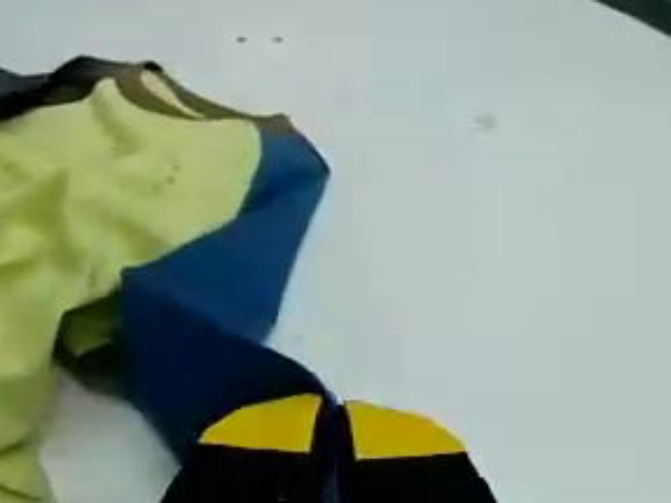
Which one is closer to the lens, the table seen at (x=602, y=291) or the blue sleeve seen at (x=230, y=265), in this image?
Looks like the blue sleeve.
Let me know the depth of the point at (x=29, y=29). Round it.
That's 38 centimetres.
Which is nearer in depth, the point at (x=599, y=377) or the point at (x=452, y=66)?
The point at (x=599, y=377), it seems.
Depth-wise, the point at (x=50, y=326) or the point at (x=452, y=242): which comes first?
The nearer one is the point at (x=50, y=326).
